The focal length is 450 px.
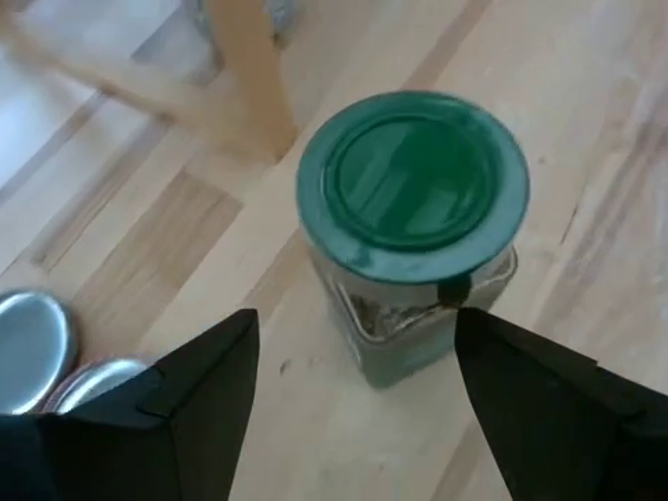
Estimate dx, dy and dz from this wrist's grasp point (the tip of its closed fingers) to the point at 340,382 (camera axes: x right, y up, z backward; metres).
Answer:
(-0.001, -0.031, -0.066)

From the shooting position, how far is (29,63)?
0.278 meters

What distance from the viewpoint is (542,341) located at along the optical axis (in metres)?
0.089

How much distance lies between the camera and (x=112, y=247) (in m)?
0.213

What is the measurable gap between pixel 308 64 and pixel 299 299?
0.452 ft

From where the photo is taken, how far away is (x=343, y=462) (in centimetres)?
16.3

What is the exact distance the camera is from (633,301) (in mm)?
180

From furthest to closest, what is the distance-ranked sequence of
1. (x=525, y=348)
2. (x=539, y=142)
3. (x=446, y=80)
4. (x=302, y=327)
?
(x=446, y=80) → (x=539, y=142) → (x=302, y=327) → (x=525, y=348)

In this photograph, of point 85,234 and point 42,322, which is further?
point 85,234

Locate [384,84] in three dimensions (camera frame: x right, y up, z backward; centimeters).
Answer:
(2.6, 8.7, -23.9)

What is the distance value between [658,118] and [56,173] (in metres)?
0.301

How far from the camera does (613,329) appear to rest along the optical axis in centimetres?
17.6

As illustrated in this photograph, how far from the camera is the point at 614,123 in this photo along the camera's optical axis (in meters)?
0.215

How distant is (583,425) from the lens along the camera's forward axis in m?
0.065

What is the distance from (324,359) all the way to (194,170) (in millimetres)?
119

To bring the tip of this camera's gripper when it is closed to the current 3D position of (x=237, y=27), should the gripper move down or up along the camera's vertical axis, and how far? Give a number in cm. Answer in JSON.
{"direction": "up", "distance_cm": 9.8}

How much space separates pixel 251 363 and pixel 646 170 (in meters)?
0.195

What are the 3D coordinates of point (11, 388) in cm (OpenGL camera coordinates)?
(-13.5, -5.8, -17.8)

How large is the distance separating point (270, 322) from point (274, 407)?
0.113ft

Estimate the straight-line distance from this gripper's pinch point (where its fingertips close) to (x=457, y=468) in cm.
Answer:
8.5

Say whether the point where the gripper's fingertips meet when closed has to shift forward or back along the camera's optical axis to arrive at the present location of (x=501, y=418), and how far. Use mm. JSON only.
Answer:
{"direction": "back", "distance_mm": 24}

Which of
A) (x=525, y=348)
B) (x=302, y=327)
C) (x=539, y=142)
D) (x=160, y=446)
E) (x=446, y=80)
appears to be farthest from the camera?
(x=446, y=80)

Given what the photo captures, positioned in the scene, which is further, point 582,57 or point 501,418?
point 582,57

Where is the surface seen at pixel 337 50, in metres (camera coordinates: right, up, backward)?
(0.001, 0.112, -0.254)

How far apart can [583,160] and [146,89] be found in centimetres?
22.6

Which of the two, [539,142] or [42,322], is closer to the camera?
[42,322]

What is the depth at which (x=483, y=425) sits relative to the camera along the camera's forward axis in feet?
0.306
